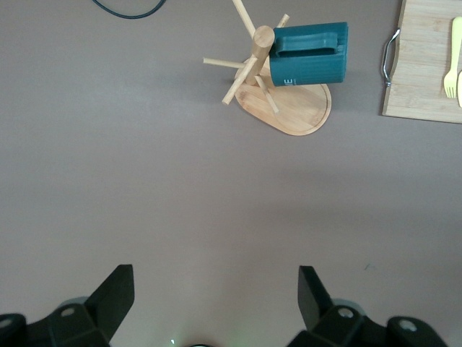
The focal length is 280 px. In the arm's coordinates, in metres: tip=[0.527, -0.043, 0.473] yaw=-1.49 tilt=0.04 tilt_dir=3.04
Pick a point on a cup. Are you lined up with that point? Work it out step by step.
Cup: pixel (310, 53)
Where the gripper would land: (230, 177)
Offset right in the picture ≈ 0.109 m
Offset up in the picture ≈ 0.190 m
Picture right, in the arm's axes = (cos(yaw), sin(yaw)) = (cos(-1.49), sin(-1.49)) = (0.081, -0.997)
Picture up, in the arm's axes = (-sin(yaw), cos(yaw)) = (0.997, 0.081)
Move = offset right × picture right + offset up × picture up = 0.109 × (0.081, -0.997) + 0.190 × (0.997, 0.081) = (0.198, -0.093) m
Goal = tip + move = (0.527, -0.043) + (0.198, -0.093) = (0.725, -0.136) m
Distance to move = √(0.198² + (-0.093)²) = 0.219 m
Lined up (within 0.02 m)? 0.219 ≥ 0.02, so no
